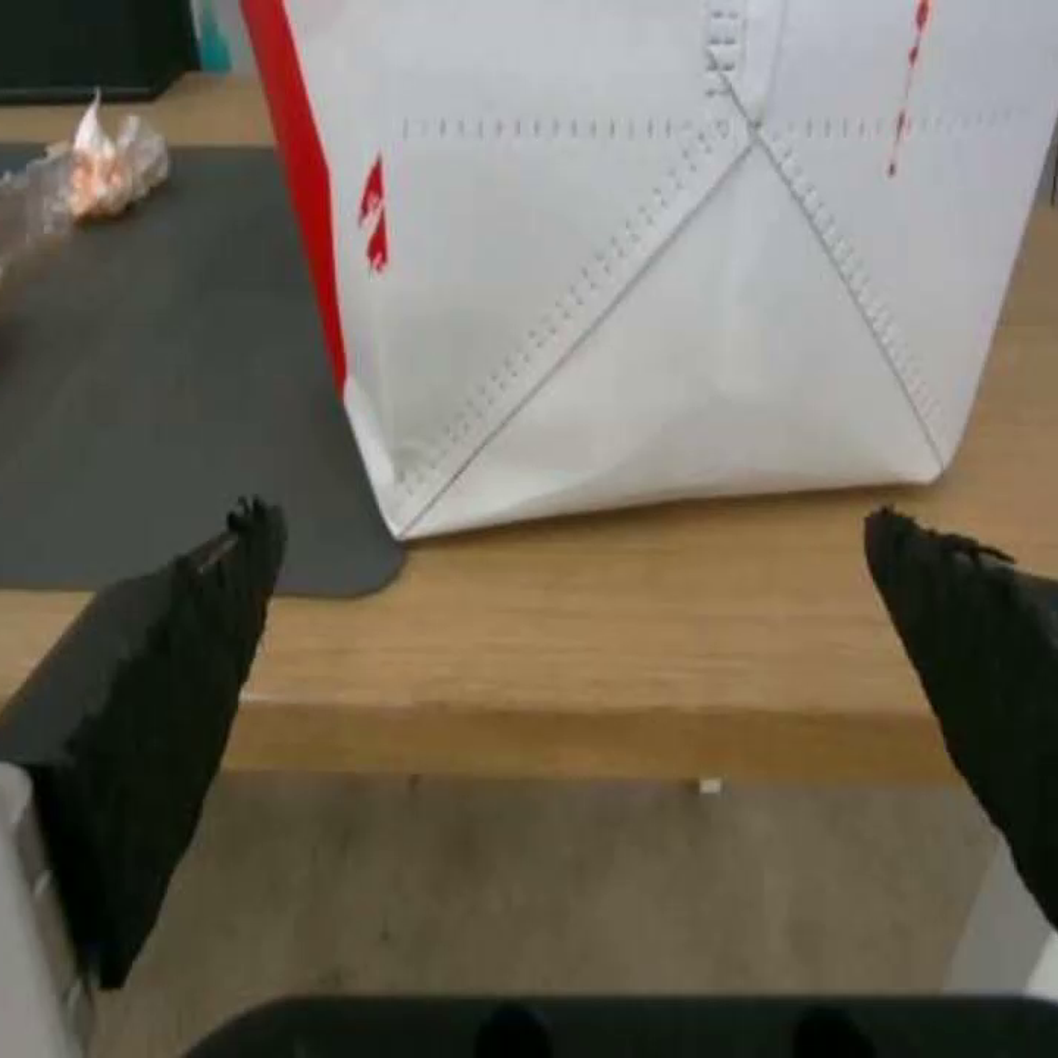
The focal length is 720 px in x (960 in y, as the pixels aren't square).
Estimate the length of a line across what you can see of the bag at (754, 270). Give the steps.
Actual size ≈ 22.7 cm
Opposite edges: (313, 270), (1011, 270)
Size in the image = 1011 - 313 = 698 px
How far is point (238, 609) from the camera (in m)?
0.11
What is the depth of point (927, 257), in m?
0.22
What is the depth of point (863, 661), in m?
0.22
